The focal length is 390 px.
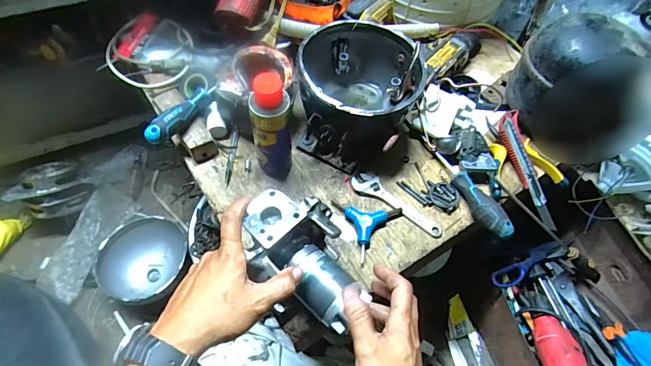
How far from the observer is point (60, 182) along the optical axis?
0.796 meters

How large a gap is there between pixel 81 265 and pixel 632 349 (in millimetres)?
1022

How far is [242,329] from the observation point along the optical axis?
0.355 meters

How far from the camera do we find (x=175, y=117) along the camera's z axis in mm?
546

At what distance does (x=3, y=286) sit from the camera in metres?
0.555

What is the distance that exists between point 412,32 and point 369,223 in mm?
366

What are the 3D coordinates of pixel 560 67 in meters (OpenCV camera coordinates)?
(0.324, -0.160, 0.533)

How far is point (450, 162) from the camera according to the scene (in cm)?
60.3

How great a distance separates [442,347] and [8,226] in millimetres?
934

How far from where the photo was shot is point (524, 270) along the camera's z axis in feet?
2.353

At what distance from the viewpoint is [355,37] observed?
621mm

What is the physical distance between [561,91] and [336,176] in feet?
1.115

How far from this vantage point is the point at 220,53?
0.624 meters

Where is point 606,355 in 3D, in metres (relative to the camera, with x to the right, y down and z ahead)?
(0.485, 0.298, 0.667)

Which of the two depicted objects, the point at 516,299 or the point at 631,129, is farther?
the point at 516,299

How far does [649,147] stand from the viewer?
702 mm

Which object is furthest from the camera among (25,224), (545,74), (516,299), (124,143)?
(124,143)

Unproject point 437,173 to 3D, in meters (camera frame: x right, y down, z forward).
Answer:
(0.174, -0.014, 0.598)

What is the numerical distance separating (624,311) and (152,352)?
0.783 meters

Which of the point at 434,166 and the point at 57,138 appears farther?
the point at 57,138

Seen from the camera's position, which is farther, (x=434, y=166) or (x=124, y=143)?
(x=124, y=143)

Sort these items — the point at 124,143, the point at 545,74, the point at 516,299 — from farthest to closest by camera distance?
the point at 124,143 → the point at 516,299 → the point at 545,74

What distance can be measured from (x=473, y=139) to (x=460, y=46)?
180mm
